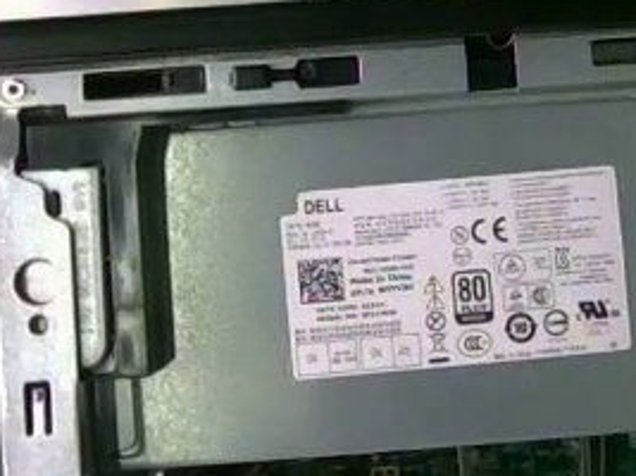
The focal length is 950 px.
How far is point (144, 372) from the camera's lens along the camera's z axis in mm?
212

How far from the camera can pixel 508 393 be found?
0.21 meters

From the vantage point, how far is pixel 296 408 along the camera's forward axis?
21.8 cm

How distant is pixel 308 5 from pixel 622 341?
0.340ft

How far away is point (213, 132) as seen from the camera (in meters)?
0.22

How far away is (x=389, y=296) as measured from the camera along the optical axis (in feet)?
0.71

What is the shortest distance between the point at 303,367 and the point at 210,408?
0.90 inches

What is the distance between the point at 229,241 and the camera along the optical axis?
217 millimetres

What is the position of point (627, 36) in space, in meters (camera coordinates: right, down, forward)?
(0.068, -0.044, 0.200)

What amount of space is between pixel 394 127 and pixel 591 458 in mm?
192

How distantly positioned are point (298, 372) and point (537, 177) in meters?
0.07

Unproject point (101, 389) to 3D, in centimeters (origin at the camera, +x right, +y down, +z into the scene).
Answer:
(-4.8, 3.4, 21.9)

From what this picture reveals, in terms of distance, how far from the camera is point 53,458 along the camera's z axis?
0.21 m

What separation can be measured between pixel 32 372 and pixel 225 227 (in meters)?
0.05

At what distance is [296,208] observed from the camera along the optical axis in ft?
0.71

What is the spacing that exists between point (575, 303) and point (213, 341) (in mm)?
83

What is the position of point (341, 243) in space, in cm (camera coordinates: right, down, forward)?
(0.6, 0.1, 21.6)

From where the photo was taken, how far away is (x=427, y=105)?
21.1 cm
